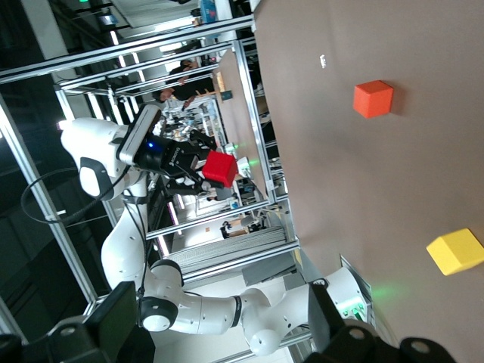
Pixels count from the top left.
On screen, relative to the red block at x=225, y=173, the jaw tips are lower.
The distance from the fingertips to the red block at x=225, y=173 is 0.37 m.
